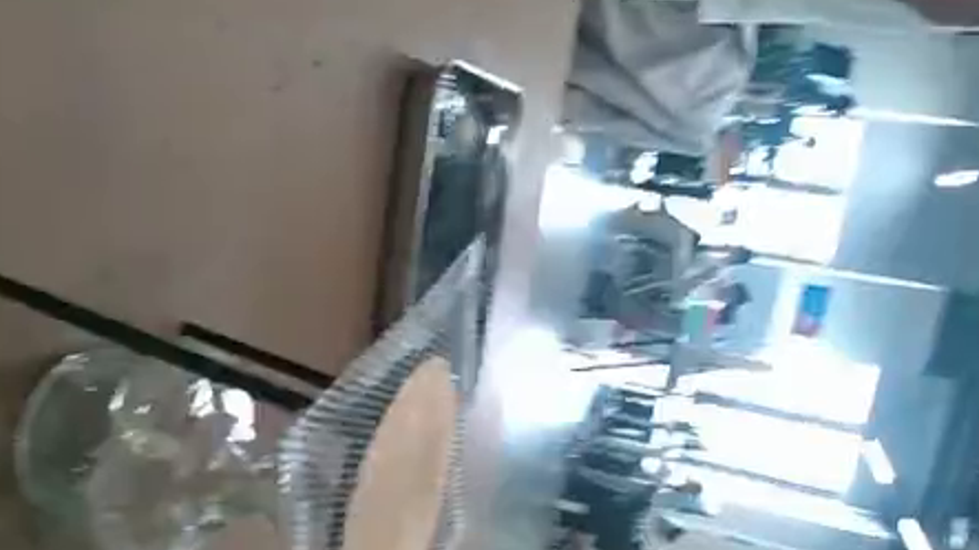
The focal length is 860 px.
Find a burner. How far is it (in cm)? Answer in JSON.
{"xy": [124, 464], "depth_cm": 27.2}
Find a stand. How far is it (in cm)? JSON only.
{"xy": [144, 343], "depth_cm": 23.4}
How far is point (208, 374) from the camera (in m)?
0.229
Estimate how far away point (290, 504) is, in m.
0.182
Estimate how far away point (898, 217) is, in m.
5.506
